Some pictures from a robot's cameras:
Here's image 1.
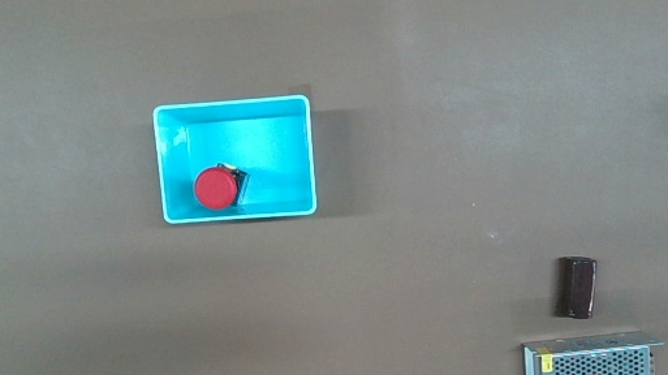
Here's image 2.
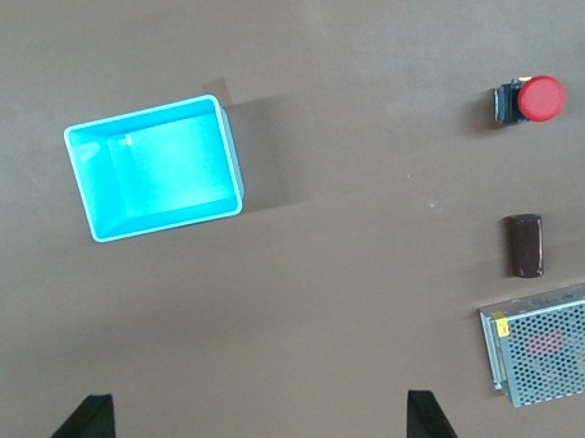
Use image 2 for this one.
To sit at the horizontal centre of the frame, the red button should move left.
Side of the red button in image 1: left.
